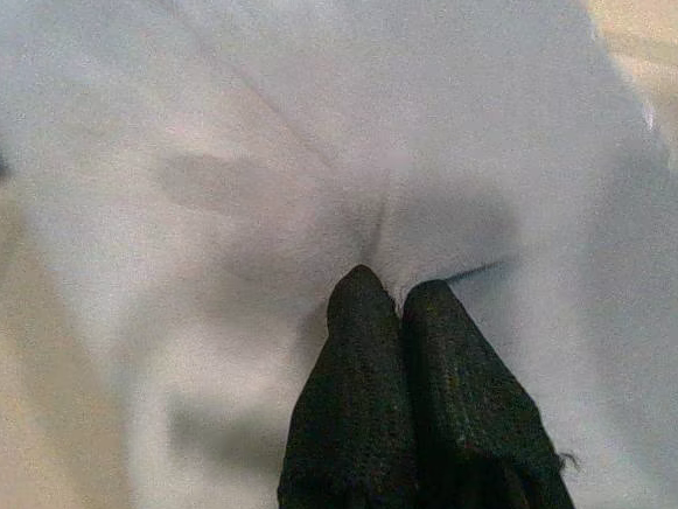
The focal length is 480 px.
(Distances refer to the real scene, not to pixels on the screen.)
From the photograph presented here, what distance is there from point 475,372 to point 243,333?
0.181ft

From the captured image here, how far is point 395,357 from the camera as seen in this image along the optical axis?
0.070m

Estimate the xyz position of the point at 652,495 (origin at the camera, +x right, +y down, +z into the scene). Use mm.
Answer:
(60, 46, 88)

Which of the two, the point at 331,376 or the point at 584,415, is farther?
the point at 584,415

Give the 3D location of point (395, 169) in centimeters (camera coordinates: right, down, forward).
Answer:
(1.3, -1.9, 10.9)

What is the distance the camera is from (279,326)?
0.341ft

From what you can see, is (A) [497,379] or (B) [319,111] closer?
(A) [497,379]

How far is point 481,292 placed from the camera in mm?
102

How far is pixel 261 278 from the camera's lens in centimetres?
10.7

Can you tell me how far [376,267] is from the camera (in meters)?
0.095

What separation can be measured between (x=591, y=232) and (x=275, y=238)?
0.072 m

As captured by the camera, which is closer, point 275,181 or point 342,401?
point 342,401

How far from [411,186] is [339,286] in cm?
3.2

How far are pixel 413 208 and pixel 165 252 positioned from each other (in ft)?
0.189

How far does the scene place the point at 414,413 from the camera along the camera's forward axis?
0.066 metres

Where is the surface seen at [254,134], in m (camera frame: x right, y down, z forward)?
(-0.020, -0.028, 0.115)

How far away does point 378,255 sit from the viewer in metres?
0.100

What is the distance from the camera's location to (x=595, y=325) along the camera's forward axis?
3.98 inches

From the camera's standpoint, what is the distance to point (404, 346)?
0.076m

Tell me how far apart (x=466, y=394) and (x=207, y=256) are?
0.227 ft

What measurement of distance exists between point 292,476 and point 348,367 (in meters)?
0.016
